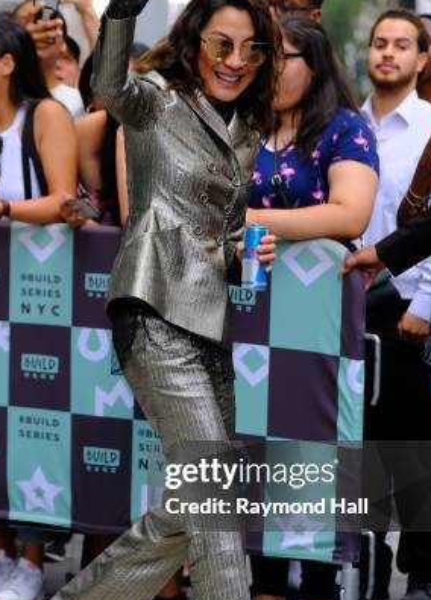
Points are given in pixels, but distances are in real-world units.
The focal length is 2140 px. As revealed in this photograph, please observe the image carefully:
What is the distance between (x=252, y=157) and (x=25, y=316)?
6.25ft

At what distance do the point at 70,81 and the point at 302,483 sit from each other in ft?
12.1

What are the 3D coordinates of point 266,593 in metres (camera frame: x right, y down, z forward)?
(0.18, 1.06, 7.73)

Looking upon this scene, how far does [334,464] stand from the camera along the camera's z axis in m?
7.17

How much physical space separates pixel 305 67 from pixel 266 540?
164cm

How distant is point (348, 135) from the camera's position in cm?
738

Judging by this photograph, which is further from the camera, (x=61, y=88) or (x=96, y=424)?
(x=61, y=88)

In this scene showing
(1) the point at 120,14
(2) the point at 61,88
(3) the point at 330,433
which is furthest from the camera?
(2) the point at 61,88

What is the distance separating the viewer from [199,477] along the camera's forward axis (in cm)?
581

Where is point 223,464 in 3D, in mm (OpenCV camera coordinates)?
(23, 451, 5870)

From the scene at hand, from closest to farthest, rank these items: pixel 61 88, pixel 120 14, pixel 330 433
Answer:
pixel 120 14, pixel 330 433, pixel 61 88

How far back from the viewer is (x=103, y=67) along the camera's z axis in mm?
5655

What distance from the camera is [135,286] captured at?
5.86 metres

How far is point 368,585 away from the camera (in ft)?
26.6

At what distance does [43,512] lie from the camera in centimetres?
782

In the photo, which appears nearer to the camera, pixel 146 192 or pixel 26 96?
pixel 146 192

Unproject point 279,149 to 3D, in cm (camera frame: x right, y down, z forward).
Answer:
(22, -52, 746)

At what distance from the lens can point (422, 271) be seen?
25.8 feet

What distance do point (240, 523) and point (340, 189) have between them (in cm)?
172

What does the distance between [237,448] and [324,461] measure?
936 millimetres

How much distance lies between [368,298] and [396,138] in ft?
2.47

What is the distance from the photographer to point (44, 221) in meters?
7.80

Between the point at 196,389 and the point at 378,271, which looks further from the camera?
the point at 378,271
